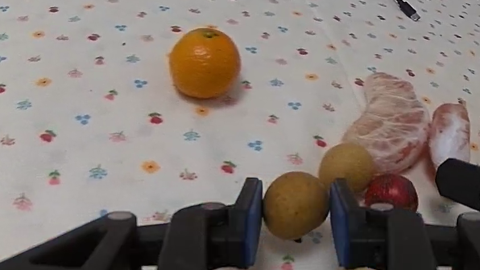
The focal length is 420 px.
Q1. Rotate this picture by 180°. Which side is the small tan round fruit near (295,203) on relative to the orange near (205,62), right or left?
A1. Left.

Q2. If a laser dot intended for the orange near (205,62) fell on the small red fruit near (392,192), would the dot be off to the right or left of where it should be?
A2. Right.

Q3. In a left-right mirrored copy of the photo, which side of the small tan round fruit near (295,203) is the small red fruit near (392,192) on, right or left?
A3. Left.

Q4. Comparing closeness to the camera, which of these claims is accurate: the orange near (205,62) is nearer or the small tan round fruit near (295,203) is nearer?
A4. The small tan round fruit is nearer.

